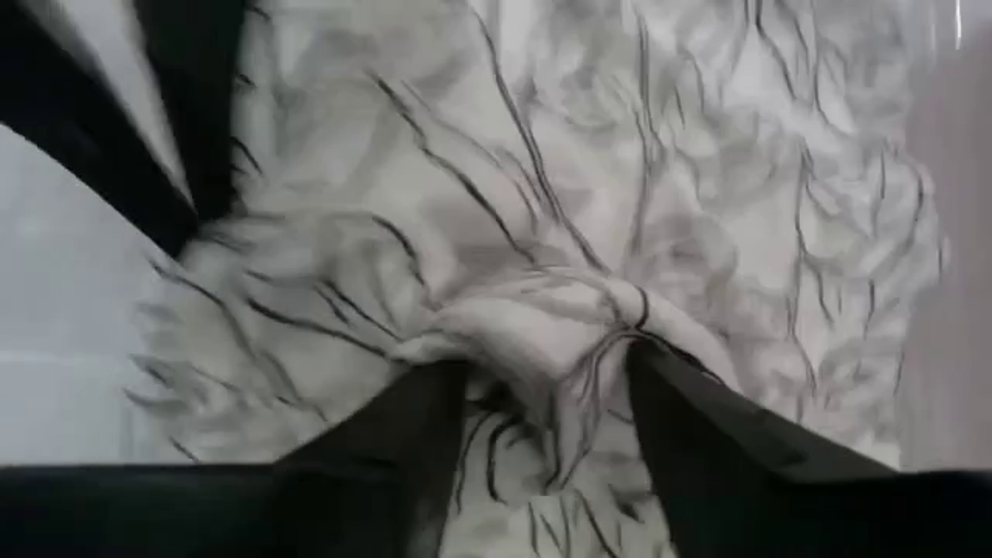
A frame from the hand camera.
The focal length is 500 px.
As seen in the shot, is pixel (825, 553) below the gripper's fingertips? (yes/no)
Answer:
Yes
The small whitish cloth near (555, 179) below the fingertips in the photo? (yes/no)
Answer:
No
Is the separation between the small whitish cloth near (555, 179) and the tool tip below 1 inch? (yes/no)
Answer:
No
